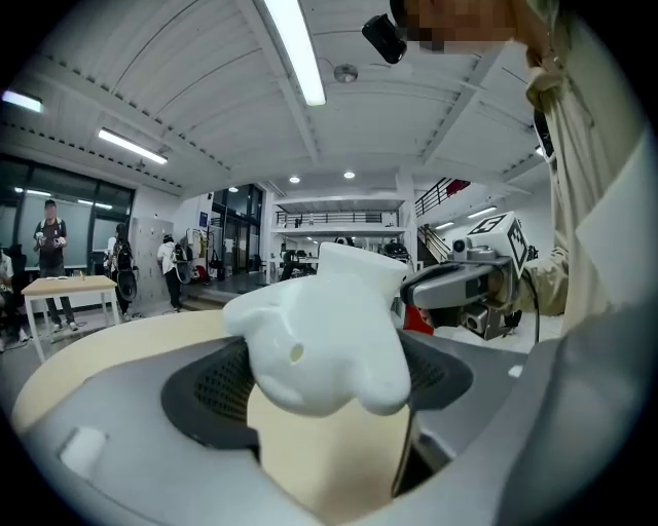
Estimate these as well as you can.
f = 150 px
[request] what depth is the spot at pixel <211, 154> at
Give it in feet. Number only.
[reply] 7.0
[request] Which is further off, the spot at pixel <211, 296> or the spot at pixel <405, 182>?
[reply] spot at pixel <211, 296>
[request] Length of the straight line joining the spot at pixel <211, 296> and the spot at pixel <211, 154> in feet? Number only.
[reply] 9.3
[request] What distance separates the spot at pixel <217, 152> from the camera in feet? Number only.
[reply] 6.9
[request] Which is closer: the spot at pixel <367, 190>, the spot at pixel <307, 172>?
[reply] spot at pixel <307, 172>
